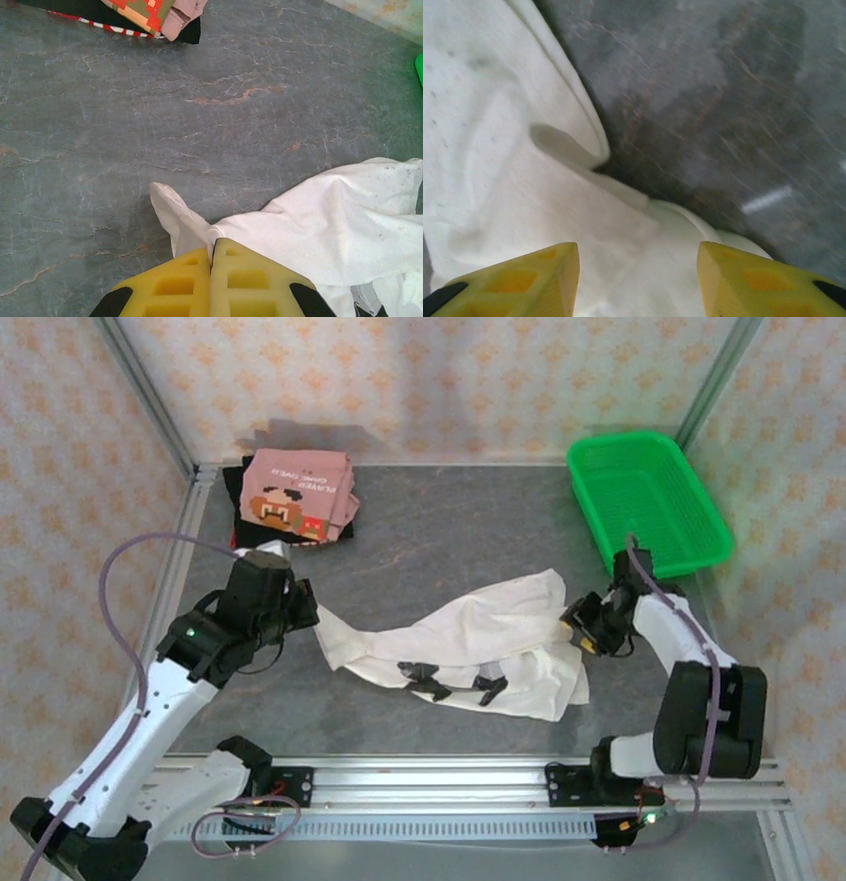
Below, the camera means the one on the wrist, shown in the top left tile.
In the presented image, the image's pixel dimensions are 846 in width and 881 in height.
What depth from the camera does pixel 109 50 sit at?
342 mm

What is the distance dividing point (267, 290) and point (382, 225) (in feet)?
1.338

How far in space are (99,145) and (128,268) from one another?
145 mm

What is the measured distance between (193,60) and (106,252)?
0.284 meters

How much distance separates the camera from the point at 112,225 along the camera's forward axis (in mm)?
290

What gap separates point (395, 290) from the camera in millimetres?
368

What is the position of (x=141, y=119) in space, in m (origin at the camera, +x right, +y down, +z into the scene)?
(-0.085, -0.051, 0.334)

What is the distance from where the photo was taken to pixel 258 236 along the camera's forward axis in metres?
0.331

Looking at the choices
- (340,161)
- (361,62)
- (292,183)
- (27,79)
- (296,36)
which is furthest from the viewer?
(361,62)

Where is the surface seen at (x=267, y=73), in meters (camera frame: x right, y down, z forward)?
(0.099, -0.143, 0.429)

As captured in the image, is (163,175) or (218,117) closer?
(163,175)

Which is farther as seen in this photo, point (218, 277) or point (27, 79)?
point (27, 79)

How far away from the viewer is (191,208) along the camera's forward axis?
0.325m

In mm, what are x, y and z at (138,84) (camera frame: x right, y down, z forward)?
(-93, -100, 345)

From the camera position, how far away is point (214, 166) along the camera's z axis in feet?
1.155

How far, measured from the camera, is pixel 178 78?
1.207 feet

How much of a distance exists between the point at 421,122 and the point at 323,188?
1.101ft

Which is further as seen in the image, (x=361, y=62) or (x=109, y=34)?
(x=361, y=62)

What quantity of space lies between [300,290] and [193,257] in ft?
0.107

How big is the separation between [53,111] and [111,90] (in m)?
0.071

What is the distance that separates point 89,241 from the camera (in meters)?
0.278

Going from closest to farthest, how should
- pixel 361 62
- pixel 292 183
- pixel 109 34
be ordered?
1. pixel 109 34
2. pixel 292 183
3. pixel 361 62

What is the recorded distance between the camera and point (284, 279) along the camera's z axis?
0.065m
